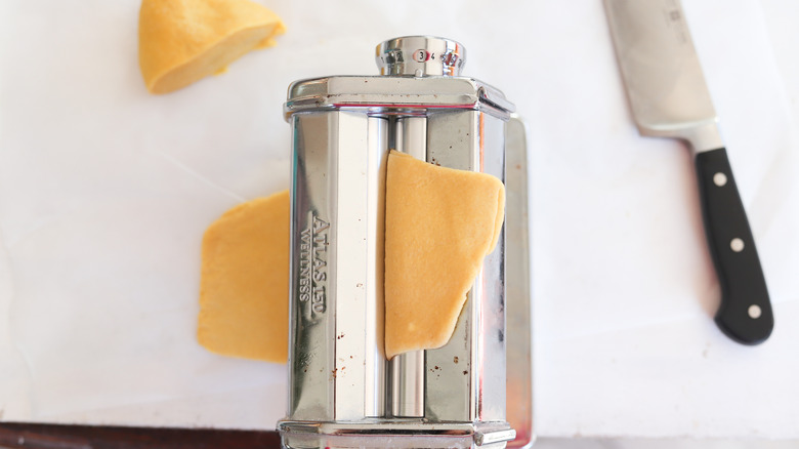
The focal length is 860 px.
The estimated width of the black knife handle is 2.7cm.
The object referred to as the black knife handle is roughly 12.1cm long.
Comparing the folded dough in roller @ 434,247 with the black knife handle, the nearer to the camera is the folded dough in roller.
